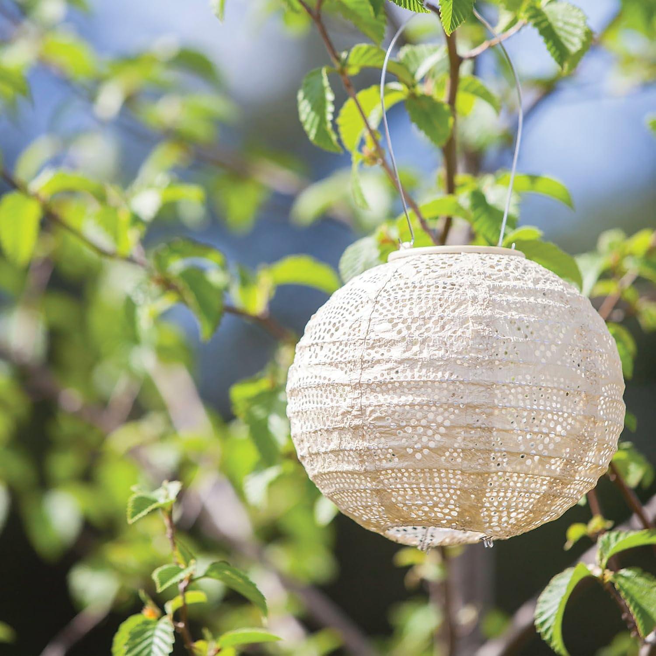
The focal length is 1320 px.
1. Set the gripper width for the tree branch located at <493, 41>: how wide is it?
~6 mm.
2. Judging by the image, how wide do you think the white globe lantern located at <455, 396> is?
~263 mm.
3. Longest side of the lantern top cap located at <454, 251> — how long?
~109 mm.
4. How far into the scene is the lantern bottom ring located at <432, 536>, counting from the camera?
~1227 mm.
5. how far apart the white globe lantern located at <455, 396> and the lantern bottom ring located at <432, 536>
~260 mm.
6. distance camera the tree branch located at <493, 41>
~1198 mm.
